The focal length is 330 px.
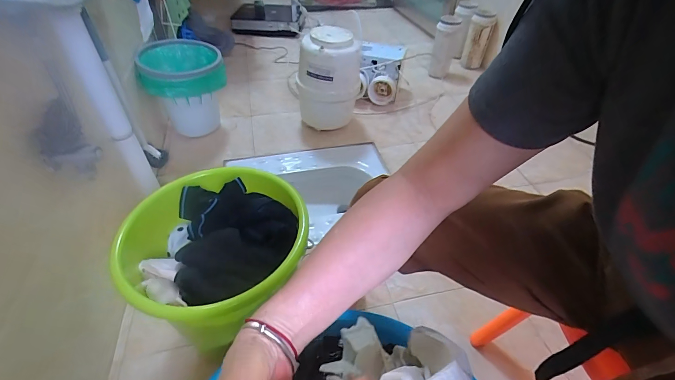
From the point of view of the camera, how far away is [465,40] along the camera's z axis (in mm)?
1620

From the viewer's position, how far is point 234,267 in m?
0.54

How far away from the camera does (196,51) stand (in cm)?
113.6

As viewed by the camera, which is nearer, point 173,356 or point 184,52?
point 173,356

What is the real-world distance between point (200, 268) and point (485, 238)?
0.43 m

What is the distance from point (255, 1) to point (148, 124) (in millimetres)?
1051

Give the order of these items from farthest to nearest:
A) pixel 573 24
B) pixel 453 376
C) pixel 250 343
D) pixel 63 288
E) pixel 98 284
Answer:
pixel 98 284, pixel 63 288, pixel 453 376, pixel 250 343, pixel 573 24

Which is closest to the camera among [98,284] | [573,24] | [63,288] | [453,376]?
[573,24]

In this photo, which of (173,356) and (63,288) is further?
(173,356)

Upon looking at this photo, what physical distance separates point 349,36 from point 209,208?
2.762ft

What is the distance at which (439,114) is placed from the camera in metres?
1.38

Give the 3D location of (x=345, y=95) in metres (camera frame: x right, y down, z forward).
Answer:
(0.030, -0.354, 1.225)

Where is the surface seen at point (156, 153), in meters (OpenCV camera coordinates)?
(-0.557, -0.112, 1.012)

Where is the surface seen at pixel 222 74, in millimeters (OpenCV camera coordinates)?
(-375, -377, 1072)

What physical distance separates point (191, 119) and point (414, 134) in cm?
83.0

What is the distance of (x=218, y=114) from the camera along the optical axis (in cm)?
124.7

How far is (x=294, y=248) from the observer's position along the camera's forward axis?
534mm

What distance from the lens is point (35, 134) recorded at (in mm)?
570

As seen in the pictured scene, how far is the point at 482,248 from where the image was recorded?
15.84 inches

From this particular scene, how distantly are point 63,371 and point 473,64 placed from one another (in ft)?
6.16

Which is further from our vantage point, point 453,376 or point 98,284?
point 98,284

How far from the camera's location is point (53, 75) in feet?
1.91

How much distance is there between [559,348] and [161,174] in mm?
1195
